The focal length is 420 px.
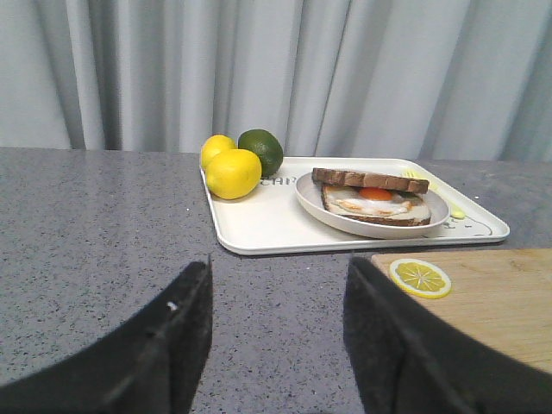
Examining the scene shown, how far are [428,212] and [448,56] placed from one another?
0.365 metres

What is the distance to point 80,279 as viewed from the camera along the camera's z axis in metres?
0.385

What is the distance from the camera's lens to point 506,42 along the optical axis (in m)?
0.788

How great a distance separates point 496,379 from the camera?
0.065 meters

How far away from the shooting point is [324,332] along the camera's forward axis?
35.7cm

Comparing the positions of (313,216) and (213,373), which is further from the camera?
(313,216)

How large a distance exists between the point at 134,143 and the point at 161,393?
664 millimetres

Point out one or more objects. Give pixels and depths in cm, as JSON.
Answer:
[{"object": "top bread slice", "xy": [368, 179], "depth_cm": 51.8}, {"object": "lime", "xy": [264, 147], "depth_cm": 60.8}, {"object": "tray", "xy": [258, 225], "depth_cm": 50.6}]

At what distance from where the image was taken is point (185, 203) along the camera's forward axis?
542 millimetres

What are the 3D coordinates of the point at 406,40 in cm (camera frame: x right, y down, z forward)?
(22.6, -25.6, 74.2)

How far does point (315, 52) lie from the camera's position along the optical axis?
0.698 meters

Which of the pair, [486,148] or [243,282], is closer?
[243,282]

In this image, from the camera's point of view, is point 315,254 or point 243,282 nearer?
point 243,282

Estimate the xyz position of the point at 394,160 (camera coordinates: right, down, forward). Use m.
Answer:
(0.209, -0.048, 0.751)

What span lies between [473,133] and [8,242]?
813 mm

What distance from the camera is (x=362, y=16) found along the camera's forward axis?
68.6 centimetres

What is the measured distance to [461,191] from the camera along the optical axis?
688 mm

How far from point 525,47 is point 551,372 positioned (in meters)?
0.661
